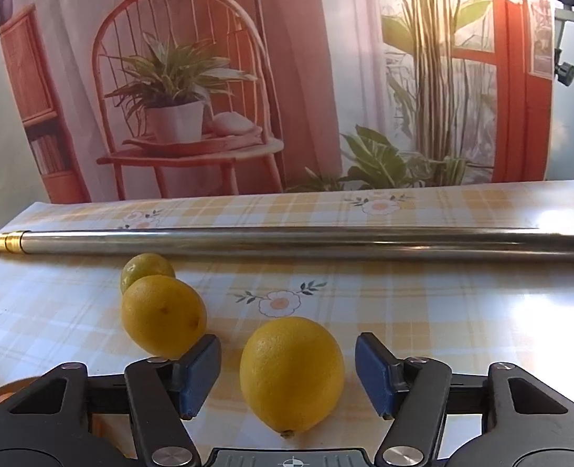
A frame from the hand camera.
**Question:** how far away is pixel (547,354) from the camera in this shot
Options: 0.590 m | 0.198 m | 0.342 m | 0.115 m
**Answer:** 0.198 m

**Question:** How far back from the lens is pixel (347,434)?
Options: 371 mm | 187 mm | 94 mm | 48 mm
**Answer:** 187 mm

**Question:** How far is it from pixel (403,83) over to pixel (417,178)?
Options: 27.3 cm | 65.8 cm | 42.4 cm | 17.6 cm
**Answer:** 17.6 cm

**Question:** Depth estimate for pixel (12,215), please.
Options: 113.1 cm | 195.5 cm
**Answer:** 113.1 cm

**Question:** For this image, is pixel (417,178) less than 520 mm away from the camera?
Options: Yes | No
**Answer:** No

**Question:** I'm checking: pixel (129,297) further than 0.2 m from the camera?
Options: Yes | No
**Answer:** Yes

